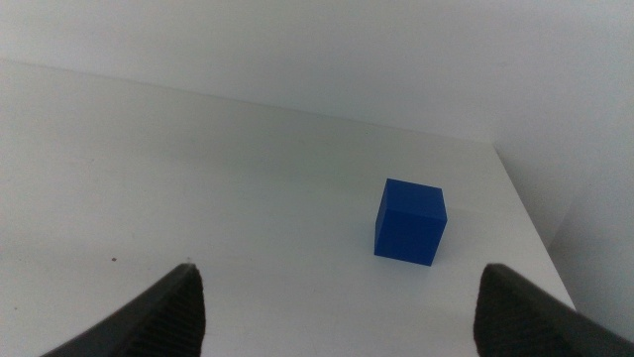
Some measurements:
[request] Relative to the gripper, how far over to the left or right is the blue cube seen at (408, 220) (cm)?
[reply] Maybe 6.7 centimetres to the right.
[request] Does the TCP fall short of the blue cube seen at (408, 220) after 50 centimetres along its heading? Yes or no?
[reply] No
